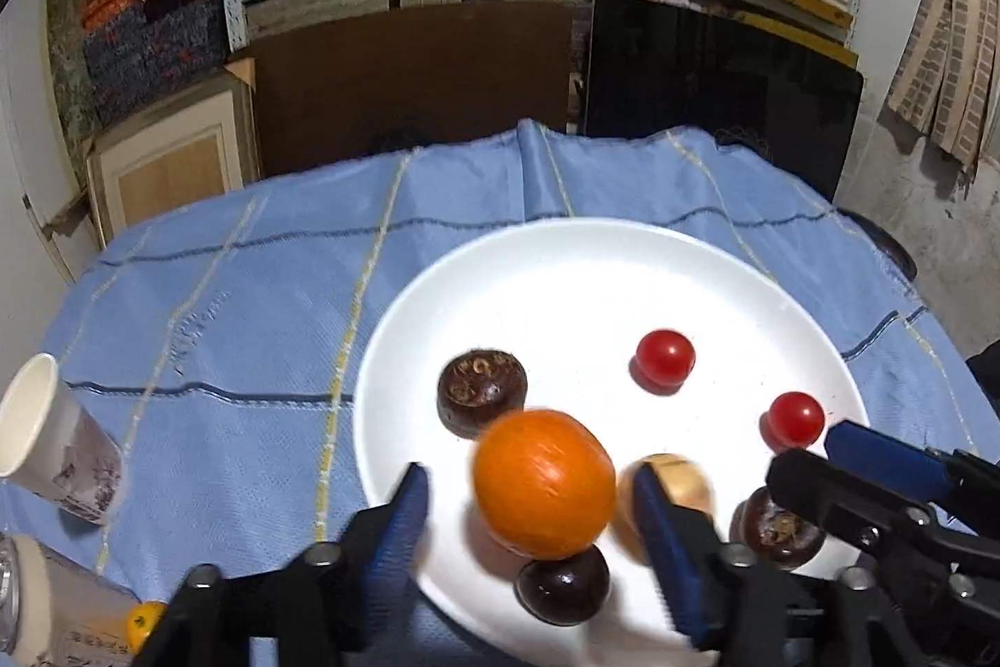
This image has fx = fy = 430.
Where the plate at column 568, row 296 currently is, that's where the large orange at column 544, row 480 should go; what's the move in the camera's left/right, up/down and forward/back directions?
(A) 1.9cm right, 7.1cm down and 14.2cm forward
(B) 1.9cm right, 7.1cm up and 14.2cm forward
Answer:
(B) 1.9cm right, 7.1cm up and 14.2cm forward
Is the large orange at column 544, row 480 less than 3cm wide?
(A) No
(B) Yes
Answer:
(A) No
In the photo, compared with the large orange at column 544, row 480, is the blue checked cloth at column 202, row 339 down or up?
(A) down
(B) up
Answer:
(B) up
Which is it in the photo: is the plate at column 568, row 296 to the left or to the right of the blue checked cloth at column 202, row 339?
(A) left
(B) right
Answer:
(B) right
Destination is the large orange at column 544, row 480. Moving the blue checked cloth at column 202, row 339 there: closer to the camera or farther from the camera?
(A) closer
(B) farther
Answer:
(A) closer
